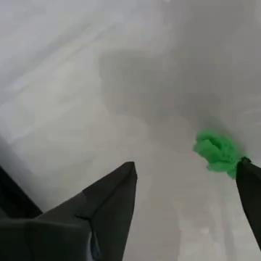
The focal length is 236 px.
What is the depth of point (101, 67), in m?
0.110
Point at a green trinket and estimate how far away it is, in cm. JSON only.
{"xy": [227, 163], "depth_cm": 12.1}
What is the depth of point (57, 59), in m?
0.109
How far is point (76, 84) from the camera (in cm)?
11.3
